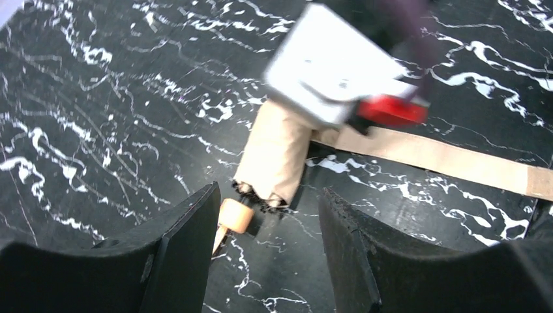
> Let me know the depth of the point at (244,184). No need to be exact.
Looks like 27 cm.
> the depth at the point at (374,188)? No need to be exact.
28 cm.
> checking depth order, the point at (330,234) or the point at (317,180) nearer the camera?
The point at (330,234), by the look of it.
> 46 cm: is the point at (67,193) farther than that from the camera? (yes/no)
No
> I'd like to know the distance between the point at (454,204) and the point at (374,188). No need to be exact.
Around 7 cm, point to point.
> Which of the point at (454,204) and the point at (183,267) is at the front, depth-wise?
That's the point at (183,267).
